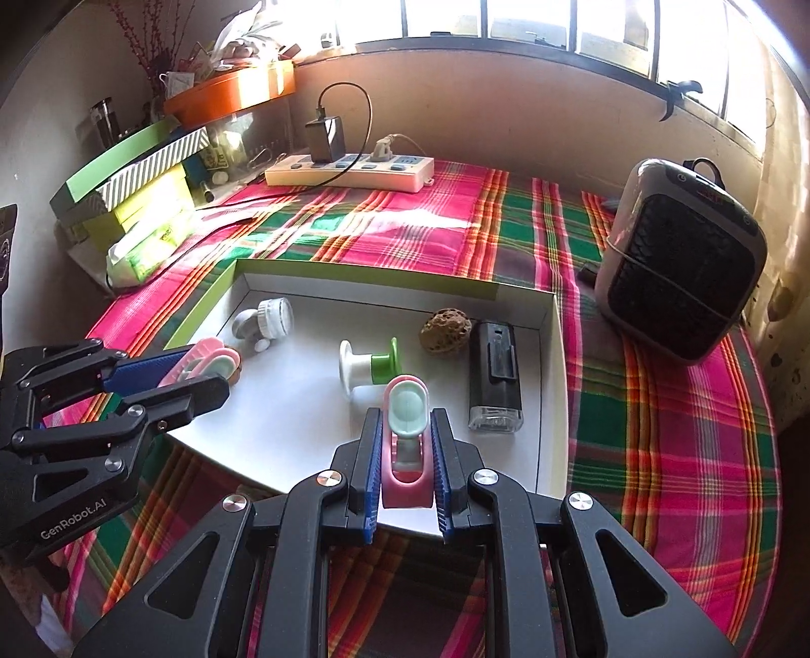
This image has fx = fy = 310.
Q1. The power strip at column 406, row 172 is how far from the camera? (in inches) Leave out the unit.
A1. 13.2

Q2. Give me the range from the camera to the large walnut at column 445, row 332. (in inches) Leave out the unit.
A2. 6.8

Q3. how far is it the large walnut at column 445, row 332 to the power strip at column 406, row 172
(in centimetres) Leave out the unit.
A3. 25.5

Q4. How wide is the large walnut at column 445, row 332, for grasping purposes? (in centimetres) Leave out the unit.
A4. 3.1

